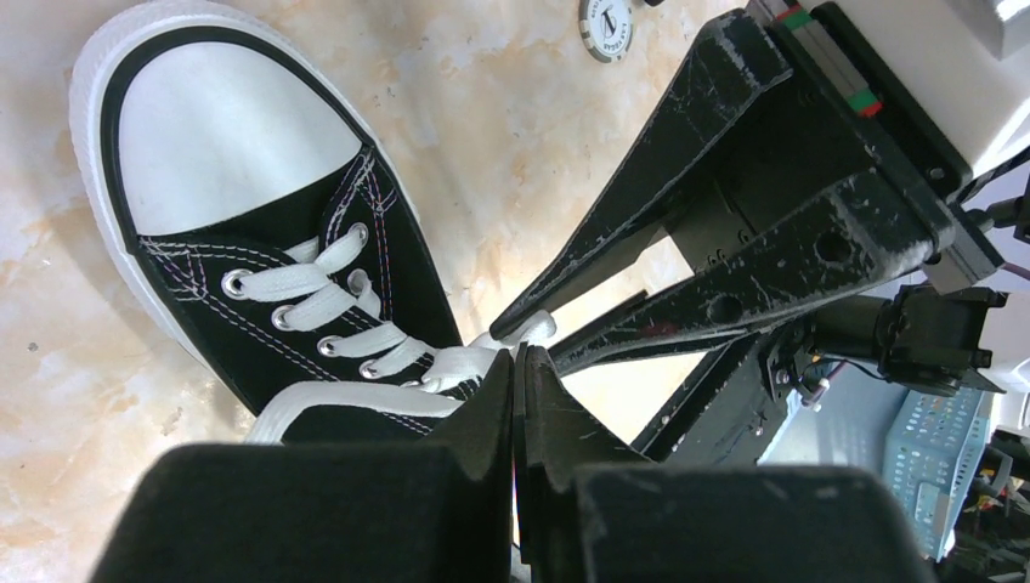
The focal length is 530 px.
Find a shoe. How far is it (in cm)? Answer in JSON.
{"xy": [255, 211], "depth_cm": 14.8}
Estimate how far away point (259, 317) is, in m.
0.155
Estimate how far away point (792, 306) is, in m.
0.123
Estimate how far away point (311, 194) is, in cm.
16.0
